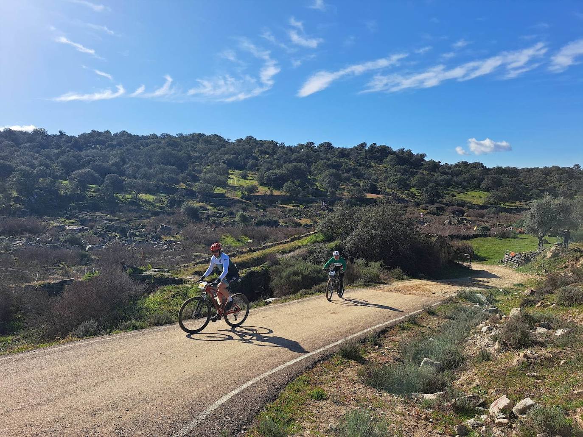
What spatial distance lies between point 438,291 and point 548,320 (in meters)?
7.42

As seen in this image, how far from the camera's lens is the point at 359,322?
9.30 metres

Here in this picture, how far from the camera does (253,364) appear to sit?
6.11 m

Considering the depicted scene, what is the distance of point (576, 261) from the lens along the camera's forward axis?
57.3 ft

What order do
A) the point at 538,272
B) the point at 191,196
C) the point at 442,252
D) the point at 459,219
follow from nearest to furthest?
the point at 538,272
the point at 442,252
the point at 459,219
the point at 191,196

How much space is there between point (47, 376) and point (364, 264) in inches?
638

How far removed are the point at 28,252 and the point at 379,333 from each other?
1262 inches

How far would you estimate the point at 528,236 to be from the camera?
40.1 m

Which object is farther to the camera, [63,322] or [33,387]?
[63,322]

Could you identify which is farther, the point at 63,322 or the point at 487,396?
the point at 63,322

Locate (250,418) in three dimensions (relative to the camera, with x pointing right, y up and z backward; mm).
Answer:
(-547, -2704, -4523)

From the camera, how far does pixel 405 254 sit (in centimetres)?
2084

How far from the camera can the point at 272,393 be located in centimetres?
516

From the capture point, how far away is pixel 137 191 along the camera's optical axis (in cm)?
6950

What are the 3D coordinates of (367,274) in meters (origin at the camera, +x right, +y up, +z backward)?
(3.86, -2.82, -16.97)

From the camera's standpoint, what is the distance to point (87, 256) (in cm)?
3122

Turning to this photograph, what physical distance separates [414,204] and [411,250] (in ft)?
176

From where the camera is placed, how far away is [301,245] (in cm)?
2380

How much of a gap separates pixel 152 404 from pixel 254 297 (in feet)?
39.4

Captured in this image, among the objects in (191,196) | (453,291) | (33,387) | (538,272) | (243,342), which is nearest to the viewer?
(33,387)

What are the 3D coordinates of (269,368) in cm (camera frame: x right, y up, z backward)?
(-39, -268, -595)

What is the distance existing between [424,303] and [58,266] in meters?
27.7

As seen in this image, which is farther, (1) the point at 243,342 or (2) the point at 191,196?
(2) the point at 191,196
